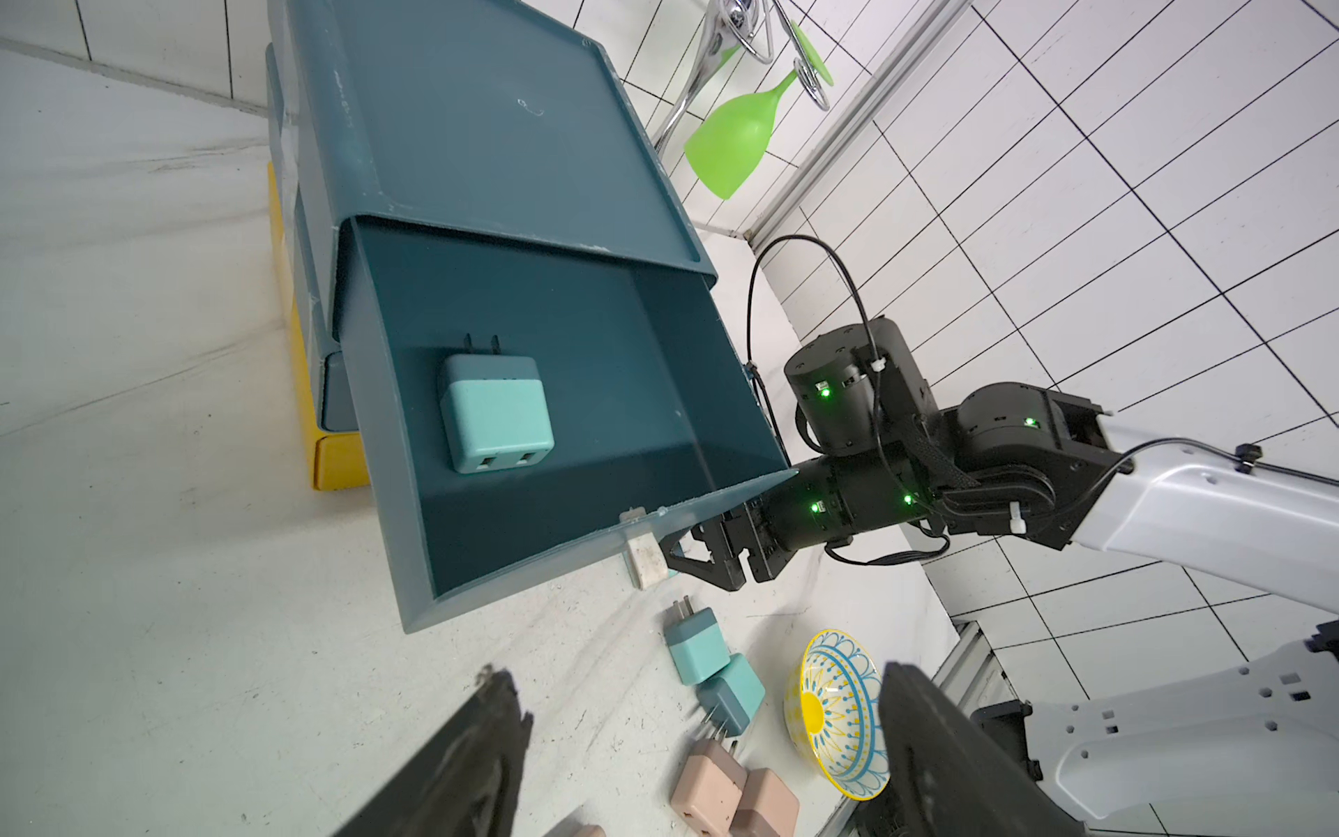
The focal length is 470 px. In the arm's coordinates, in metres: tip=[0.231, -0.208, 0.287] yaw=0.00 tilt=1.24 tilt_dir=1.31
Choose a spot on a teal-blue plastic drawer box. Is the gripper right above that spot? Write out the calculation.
Teal-blue plastic drawer box: pixel (495, 213)
Spot straight below the gripper: (404, 775)
Offset right in the picture ~ -0.066 m (measured parallel to the ground, though from here the point appears right of the landing spot)
Offset up in the picture ~ 0.164 m
Picture right, in the arm's axes = (cos(yaw), sin(yaw)) = (cos(0.00), sin(0.00)) = (1.000, 0.000)
Picture up, in the arm's axes = (-sin(yaw), cos(yaw)) = (0.000, 1.000)
Move = offset right * picture right + offset up * picture up = -0.066 * (1.000, 0.000) + 0.164 * (0.000, 1.000) = (-0.066, 0.164) m
Goal = tip + move = (0.231, -0.208) + (-0.066, 0.164) = (0.165, -0.044) m
Distance to move = sqrt((-0.066)**2 + 0.164**2) = 0.177 m
Lined up (within 0.02 m)? 0.177 >= 0.02, so no
